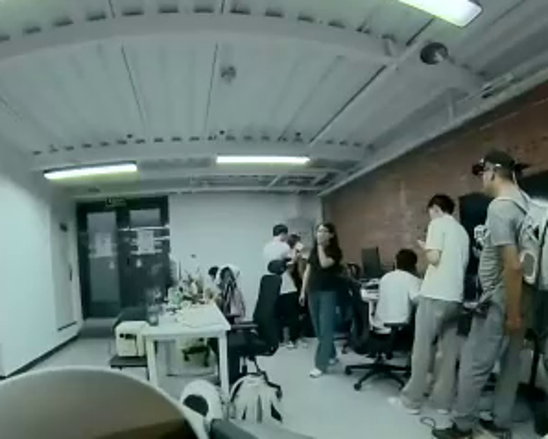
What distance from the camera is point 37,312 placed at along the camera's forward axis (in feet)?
9.294

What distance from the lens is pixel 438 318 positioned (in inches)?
76.35

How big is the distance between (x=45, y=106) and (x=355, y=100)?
132.30 inches

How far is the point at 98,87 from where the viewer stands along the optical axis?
234.4cm

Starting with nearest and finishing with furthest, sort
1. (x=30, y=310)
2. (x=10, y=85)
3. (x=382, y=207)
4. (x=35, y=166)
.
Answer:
(x=10, y=85) → (x=30, y=310) → (x=35, y=166) → (x=382, y=207)

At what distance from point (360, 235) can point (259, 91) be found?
2960 millimetres

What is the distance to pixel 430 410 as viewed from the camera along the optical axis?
6.193ft

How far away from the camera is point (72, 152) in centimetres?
333.8

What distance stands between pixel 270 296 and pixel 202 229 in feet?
9.538

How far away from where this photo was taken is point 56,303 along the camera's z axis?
3454 millimetres

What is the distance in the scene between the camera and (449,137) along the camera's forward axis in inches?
125.76

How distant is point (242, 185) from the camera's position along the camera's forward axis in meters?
5.227

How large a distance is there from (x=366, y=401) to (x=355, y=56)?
2.866m

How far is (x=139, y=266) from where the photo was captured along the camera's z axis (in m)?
4.677

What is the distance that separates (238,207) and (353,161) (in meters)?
2.152

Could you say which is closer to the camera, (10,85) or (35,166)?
(10,85)

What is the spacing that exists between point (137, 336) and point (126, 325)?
161mm

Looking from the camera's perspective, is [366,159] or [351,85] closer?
[351,85]

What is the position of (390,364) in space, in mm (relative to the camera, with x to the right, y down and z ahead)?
(1285, 1444, 2686)

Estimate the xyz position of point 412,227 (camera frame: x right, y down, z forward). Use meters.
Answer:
(1.850, 0.063, 3.756)

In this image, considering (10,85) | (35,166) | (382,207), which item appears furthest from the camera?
(382,207)

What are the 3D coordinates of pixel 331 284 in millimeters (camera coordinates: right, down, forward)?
(623, 680, 2977)

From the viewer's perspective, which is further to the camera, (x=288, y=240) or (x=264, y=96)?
(x=288, y=240)
